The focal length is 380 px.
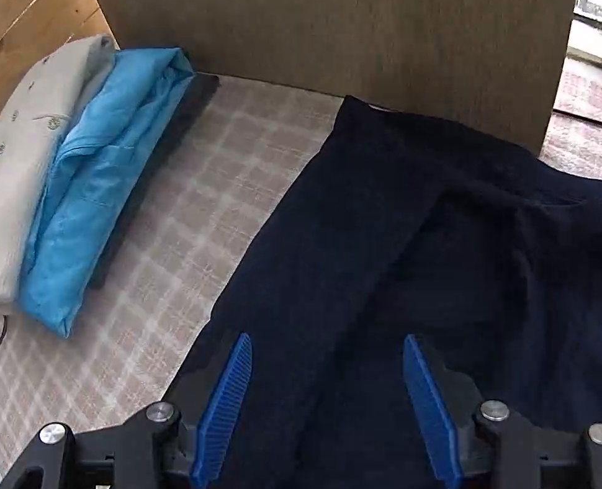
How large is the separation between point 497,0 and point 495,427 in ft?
0.67

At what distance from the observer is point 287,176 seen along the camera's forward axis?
278 millimetres

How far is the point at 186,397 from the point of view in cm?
8.3

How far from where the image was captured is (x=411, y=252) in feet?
0.73

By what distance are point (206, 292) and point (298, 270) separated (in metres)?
0.08

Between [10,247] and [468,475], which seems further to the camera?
[10,247]

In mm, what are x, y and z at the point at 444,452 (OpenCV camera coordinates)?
(30, 45, 69)

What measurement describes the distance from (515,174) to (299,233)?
0.476ft

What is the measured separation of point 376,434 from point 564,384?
4.31 inches

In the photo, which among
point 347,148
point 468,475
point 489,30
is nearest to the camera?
point 468,475

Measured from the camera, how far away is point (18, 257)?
25.5cm

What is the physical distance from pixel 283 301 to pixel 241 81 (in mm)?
228

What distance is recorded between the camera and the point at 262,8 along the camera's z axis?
0.845 ft

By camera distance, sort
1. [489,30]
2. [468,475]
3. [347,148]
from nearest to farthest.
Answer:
[468,475] → [489,30] → [347,148]

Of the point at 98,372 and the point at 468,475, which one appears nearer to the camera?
the point at 468,475

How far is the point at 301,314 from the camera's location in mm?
222

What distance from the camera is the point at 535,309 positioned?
18.6 centimetres

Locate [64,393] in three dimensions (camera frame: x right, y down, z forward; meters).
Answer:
(-0.221, 0.137, 0.284)

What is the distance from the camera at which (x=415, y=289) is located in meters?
0.21

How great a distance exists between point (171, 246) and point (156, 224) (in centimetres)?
3.1

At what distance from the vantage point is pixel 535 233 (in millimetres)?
195

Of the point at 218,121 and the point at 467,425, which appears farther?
the point at 218,121

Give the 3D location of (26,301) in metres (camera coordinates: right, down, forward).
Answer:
(-0.235, 0.049, 0.261)
